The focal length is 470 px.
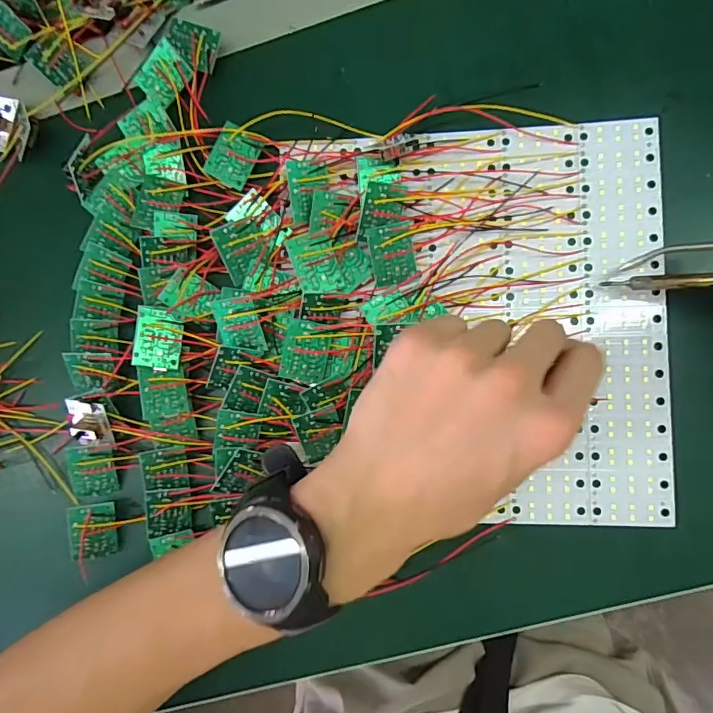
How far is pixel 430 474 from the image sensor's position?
0.191m

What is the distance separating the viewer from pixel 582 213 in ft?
0.930

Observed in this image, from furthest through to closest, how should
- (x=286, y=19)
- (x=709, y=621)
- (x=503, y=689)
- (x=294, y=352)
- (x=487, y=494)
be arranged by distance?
1. (x=709, y=621)
2. (x=503, y=689)
3. (x=286, y=19)
4. (x=294, y=352)
5. (x=487, y=494)

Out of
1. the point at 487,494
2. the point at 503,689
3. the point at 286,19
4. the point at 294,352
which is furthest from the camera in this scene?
the point at 503,689

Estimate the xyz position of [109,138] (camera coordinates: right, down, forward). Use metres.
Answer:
(-0.156, -0.138, 0.300)

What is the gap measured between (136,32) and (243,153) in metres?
0.115

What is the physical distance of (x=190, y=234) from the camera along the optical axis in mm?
298

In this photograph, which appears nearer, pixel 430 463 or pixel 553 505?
pixel 430 463

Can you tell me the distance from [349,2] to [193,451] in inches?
12.09

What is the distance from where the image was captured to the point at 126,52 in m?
0.314

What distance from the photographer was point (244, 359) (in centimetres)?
28.0

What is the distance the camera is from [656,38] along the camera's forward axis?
0.938 ft

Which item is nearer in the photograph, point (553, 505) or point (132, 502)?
point (553, 505)

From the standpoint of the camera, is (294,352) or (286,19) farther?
(286,19)

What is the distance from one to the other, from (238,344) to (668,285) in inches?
9.48

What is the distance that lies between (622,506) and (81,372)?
0.332 meters

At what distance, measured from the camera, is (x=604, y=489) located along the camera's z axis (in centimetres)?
27.6

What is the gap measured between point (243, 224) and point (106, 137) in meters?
0.111

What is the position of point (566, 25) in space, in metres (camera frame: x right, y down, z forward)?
(0.130, -0.205, 0.292)

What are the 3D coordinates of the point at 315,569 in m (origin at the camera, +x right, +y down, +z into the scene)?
(-0.017, 0.085, 0.189)

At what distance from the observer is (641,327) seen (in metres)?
0.277

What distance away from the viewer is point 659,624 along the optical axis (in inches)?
37.40

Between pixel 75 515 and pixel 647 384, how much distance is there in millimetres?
353
